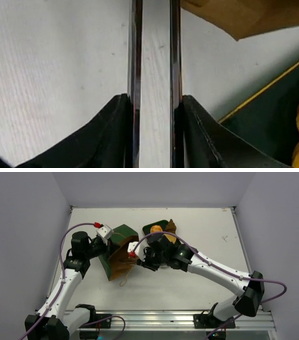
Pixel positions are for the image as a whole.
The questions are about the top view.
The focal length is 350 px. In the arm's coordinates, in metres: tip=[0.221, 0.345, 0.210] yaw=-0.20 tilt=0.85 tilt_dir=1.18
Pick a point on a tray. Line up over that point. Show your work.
Tray: at (265, 110)
Spot straight below the gripper: (112, 54)
Error right in the picture ~ 0.163 m
Error up in the picture ~ -0.063 m
Picture right, in the arm's axes = (cos(yaw), sin(yaw)) = (cos(-0.20), sin(-0.20)) = (0.980, -0.199)
Picture up, in the arm's axes = (-sin(yaw), cos(yaw)) = (0.199, 0.980)
Move = error right * picture right + error up * picture up = 0.163 * (0.980, -0.199) + (-0.063) * (0.199, 0.980) = (0.147, -0.094) m
Target = tip + move = (0.221, 0.345) + (0.147, -0.094) = (0.368, 0.251) m
Length of the move = sqrt(0.147**2 + (-0.094)**2) = 0.174 m
Lined up already (within 0.02 m)? 0.174 >= 0.02, so no
